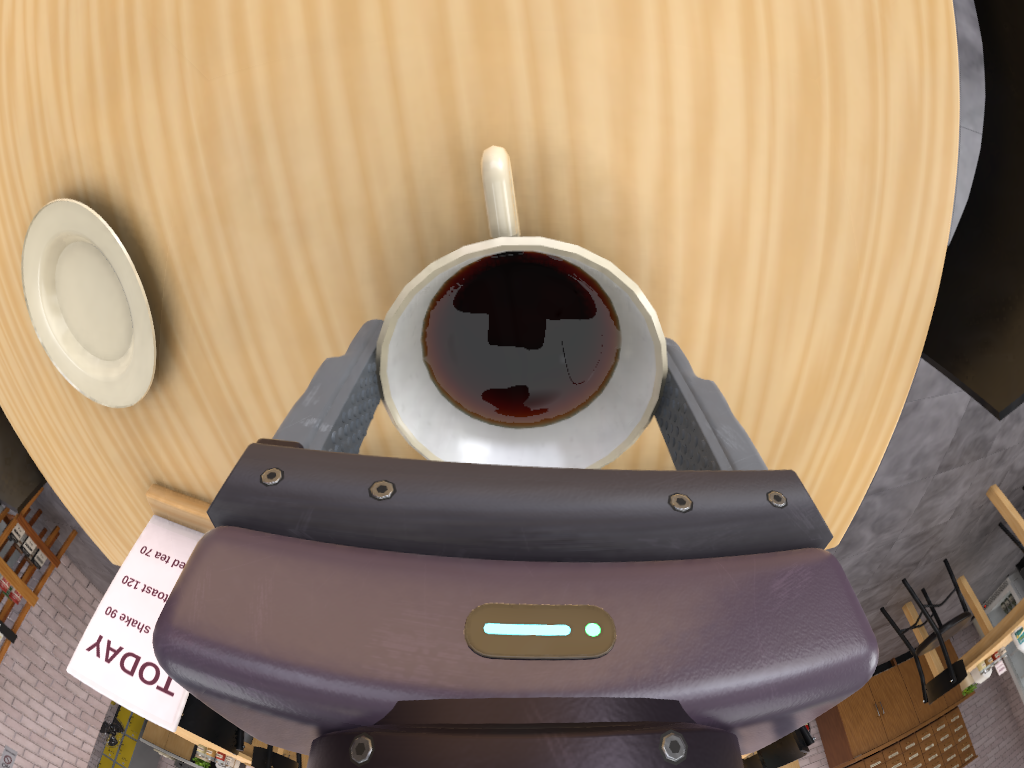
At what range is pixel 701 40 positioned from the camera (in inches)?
5.24

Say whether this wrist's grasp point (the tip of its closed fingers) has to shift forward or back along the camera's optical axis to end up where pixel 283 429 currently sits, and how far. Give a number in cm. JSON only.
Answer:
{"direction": "back", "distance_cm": 6.3}

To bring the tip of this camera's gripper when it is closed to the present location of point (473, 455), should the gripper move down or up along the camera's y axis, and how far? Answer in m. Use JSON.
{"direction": "down", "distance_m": 0.039}

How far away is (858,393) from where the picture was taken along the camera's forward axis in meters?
0.223

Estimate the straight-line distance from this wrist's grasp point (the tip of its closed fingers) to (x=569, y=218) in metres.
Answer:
0.062

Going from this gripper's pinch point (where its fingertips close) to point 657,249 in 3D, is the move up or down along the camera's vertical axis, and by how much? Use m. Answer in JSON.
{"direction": "up", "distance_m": 0.047}

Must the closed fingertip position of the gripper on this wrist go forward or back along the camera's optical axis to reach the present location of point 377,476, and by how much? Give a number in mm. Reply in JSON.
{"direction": "back", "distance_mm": 90}

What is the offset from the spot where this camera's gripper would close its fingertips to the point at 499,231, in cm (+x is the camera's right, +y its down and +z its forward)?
(-0.7, -3.2, -3.9)

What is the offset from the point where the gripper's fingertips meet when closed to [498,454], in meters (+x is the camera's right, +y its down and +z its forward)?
(-0.008, 0.039, 0.008)

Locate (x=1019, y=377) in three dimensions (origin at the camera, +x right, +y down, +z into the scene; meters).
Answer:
(0.343, -0.004, 0.163)

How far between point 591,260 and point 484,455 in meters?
0.086

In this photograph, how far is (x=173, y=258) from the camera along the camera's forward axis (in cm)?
18.3

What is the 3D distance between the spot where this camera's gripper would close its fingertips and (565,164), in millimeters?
79

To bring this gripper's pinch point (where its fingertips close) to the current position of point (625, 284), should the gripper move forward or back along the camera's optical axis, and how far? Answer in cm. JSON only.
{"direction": "back", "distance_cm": 4.2}

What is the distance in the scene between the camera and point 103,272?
17.8cm

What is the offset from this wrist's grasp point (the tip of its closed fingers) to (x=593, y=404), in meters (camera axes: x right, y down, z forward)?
(0.028, 0.020, 0.009)

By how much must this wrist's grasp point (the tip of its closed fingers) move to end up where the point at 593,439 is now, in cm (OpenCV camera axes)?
(2.7, 3.3, 0.1)

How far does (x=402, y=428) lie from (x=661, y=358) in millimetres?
88

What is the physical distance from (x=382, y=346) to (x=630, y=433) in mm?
87

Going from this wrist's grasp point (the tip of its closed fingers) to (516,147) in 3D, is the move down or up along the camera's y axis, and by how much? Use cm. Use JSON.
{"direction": "up", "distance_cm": 8.2}
